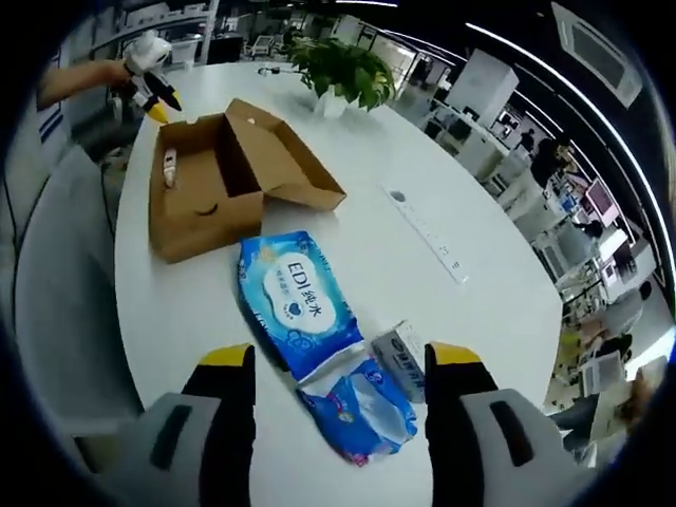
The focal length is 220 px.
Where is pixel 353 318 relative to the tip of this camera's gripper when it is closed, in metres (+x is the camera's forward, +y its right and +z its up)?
(0.137, 0.006, -0.029)

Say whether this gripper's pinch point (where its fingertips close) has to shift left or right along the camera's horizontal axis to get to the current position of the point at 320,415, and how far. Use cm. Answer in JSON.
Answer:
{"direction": "left", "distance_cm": 3.1}

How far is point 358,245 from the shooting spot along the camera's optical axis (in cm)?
38.3

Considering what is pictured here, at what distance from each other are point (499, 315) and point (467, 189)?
1.608ft

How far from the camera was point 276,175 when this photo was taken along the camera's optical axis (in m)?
0.333

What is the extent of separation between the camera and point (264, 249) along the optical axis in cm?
27.6

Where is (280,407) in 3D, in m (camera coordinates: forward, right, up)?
(0.206, -0.069, -0.184)

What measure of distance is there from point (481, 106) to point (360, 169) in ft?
16.611

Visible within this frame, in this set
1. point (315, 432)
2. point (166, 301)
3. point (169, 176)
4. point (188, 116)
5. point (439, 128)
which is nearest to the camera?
point (315, 432)

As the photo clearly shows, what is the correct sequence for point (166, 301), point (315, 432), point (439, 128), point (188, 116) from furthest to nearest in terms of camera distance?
point (439, 128) > point (188, 116) > point (166, 301) > point (315, 432)

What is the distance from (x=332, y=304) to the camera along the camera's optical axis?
10.57 inches

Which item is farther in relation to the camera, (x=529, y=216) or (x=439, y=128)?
(x=439, y=128)

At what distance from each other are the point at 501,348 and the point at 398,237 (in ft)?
1.093

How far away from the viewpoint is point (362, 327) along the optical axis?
29.9 centimetres

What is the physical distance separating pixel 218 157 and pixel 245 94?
509 mm

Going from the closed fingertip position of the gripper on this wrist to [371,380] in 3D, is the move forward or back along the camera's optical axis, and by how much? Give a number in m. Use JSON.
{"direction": "forward", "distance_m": 0.071}

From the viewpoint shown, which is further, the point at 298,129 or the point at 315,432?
the point at 298,129

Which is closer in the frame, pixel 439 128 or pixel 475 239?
pixel 475 239

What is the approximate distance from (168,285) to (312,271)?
0.208 meters

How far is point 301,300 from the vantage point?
0.258 metres

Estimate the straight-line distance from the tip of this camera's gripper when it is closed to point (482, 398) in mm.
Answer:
85

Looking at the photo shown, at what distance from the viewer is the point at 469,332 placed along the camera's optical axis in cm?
34.5

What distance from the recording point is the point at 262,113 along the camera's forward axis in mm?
431

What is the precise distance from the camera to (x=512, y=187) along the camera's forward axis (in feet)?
5.722

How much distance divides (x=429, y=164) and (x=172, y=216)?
2.492ft

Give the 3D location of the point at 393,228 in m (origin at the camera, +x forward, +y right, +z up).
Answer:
(0.437, 0.109, 0.042)

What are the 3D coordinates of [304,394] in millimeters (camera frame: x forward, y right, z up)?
(203, -37, -158)
